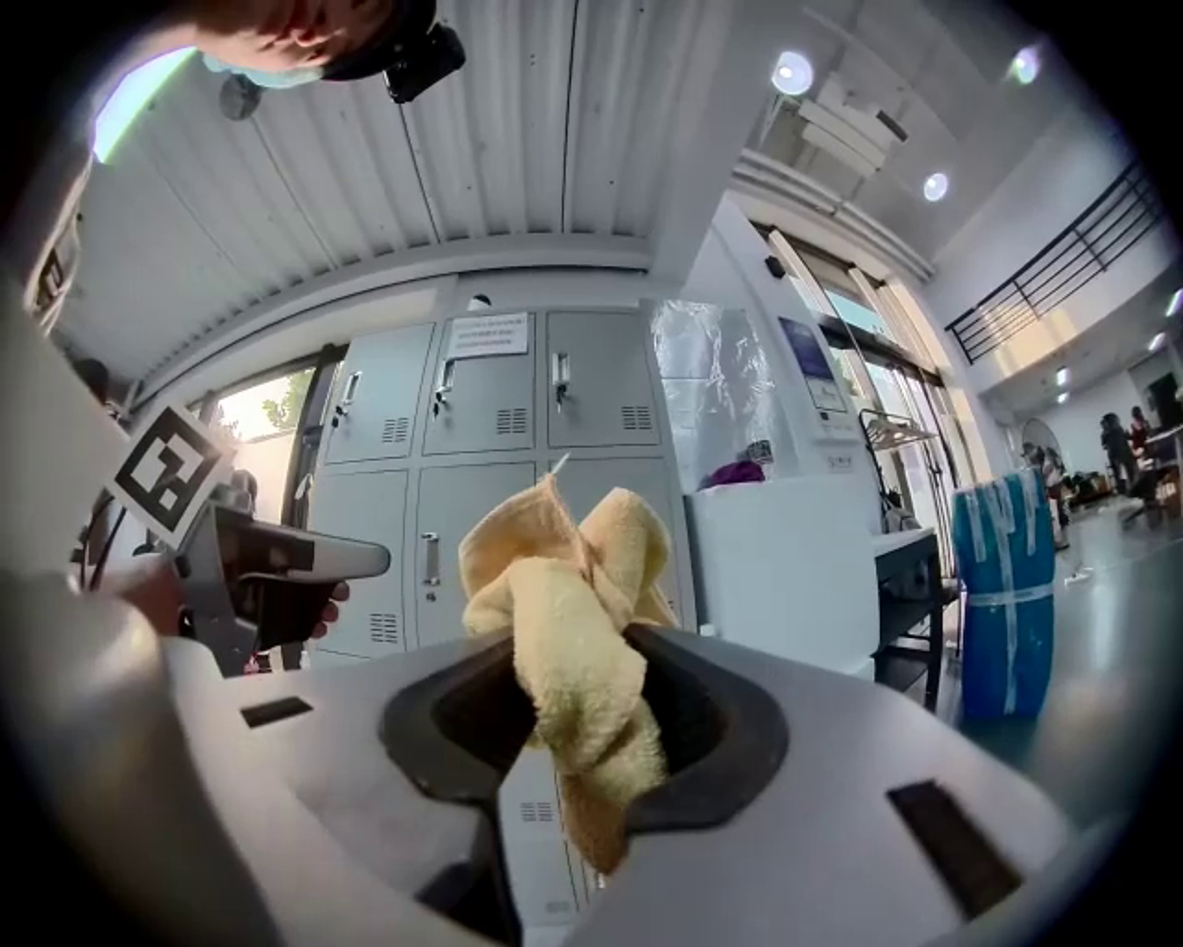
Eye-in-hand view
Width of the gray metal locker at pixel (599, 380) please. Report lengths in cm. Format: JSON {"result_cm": 25.7}
